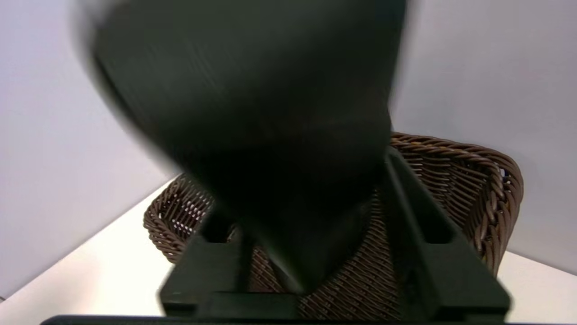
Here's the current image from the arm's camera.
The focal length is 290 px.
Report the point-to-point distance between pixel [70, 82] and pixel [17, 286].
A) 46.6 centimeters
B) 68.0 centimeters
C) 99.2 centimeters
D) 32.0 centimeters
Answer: D
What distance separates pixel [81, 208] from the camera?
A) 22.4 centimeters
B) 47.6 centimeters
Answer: B
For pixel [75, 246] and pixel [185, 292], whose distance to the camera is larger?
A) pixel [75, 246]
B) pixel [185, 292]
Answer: A
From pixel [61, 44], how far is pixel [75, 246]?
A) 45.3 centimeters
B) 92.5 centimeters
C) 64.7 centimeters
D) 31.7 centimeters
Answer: D
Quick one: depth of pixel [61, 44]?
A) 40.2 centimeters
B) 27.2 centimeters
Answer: A
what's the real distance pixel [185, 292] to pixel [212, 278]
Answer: 0.7 centimeters
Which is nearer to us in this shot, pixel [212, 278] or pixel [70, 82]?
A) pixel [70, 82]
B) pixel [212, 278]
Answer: B
